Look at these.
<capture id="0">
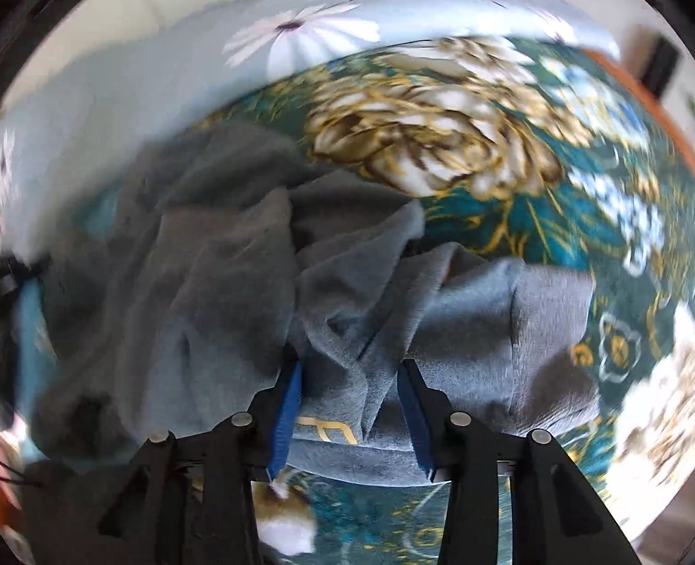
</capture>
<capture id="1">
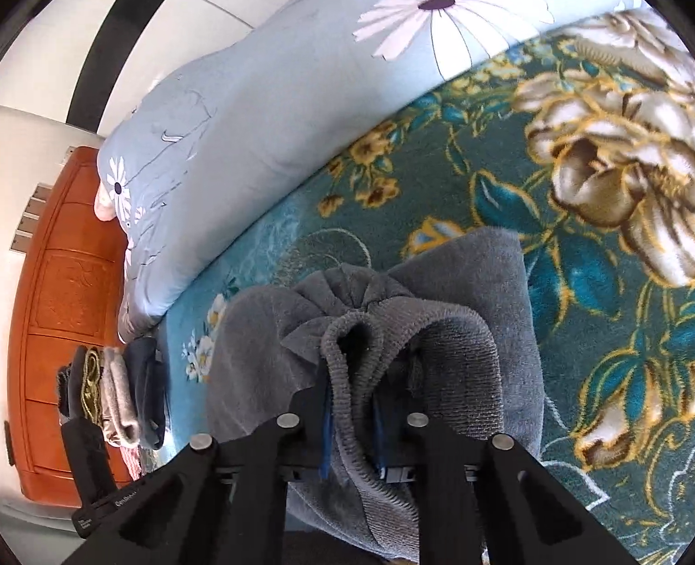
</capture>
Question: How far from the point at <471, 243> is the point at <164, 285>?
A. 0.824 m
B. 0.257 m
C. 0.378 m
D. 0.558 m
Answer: D.

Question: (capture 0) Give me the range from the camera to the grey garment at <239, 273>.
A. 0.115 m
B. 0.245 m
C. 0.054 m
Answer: A.

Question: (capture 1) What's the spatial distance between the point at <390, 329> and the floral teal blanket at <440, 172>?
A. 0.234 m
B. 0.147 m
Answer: B.

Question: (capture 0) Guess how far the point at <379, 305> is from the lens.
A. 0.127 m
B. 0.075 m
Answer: A.

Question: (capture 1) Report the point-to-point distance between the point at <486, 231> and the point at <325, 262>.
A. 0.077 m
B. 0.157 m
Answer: B.

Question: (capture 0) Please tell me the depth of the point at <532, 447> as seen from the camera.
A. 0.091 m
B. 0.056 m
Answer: B.

